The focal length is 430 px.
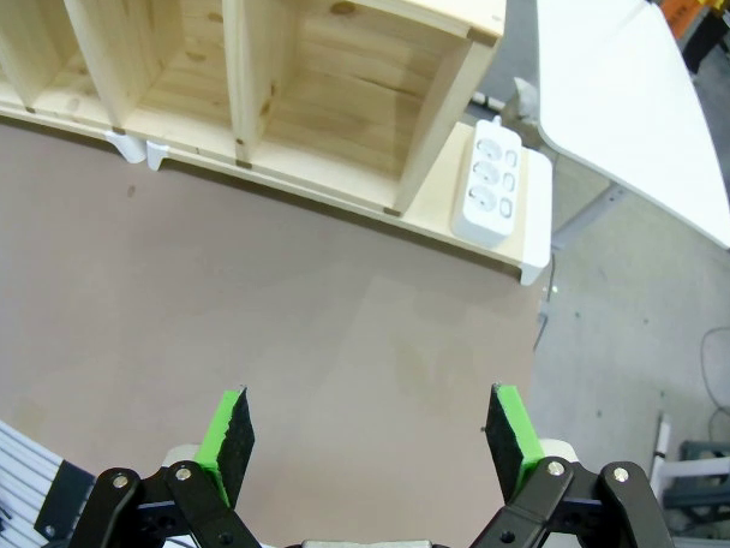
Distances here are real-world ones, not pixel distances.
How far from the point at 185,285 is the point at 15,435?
414mm

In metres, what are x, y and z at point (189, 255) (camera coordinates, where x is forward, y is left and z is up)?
(0.512, 0.219, 0.023)

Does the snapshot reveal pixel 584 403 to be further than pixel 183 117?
Yes

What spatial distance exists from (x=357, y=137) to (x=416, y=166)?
0.457 feet

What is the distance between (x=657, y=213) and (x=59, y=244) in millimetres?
2495

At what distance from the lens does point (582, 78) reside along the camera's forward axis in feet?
2.734

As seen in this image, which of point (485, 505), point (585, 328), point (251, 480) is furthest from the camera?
point (585, 328)

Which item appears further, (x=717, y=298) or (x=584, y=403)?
(x=717, y=298)

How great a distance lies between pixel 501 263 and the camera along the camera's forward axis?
1.936ft

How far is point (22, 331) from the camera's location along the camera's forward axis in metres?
0.431

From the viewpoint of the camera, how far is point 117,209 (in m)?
0.514

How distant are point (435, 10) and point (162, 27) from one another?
0.407 metres

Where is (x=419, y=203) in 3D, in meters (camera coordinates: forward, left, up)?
(0.543, -0.069, 0.089)

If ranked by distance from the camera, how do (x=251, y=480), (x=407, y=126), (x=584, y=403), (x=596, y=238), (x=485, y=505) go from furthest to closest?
(x=596, y=238) > (x=584, y=403) > (x=407, y=126) > (x=485, y=505) > (x=251, y=480)

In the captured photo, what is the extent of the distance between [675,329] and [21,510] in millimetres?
2403

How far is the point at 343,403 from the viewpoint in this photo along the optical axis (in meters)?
0.484

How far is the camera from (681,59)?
3.472ft

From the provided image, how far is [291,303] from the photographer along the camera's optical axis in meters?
0.516

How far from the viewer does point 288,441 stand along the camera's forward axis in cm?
45.7

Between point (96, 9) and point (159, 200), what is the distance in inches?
10.53

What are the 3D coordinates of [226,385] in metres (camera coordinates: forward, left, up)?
(0.466, 0.157, -0.126)

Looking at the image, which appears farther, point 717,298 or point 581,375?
point 717,298

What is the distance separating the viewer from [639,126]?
0.822m
